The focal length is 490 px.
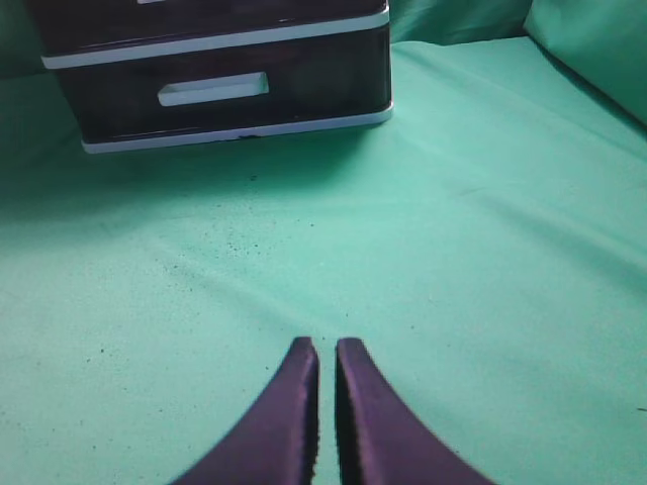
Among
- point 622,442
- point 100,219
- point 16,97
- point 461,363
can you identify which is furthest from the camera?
point 16,97

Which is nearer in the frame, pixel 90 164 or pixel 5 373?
pixel 5 373

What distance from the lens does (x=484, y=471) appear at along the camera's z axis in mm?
215

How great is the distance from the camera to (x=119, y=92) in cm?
49.2

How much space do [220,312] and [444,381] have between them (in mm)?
142

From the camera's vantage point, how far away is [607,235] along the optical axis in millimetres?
318

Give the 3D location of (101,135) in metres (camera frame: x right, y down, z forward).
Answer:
(-0.235, -0.093, 0.524)

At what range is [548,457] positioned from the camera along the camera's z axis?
216 mm

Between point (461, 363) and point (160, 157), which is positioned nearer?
point (461, 363)

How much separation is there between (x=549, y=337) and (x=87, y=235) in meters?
0.345

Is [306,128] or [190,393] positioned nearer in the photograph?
[190,393]

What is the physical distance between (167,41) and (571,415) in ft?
1.397

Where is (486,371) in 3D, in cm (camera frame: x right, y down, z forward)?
(8.2, 7.5, 25.3)

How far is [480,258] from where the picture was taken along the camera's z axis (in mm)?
318

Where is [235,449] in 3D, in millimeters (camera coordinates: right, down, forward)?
(-13, 32, 71)

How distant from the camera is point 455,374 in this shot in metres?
0.254

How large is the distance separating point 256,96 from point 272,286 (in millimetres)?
230

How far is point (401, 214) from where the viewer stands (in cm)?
36.7

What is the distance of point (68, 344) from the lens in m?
0.309

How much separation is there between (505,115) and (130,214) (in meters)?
0.347

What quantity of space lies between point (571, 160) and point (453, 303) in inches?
7.16

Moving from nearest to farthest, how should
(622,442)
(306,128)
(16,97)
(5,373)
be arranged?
1. (622,442)
2. (5,373)
3. (306,128)
4. (16,97)

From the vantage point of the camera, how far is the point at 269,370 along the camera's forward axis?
0.272 metres
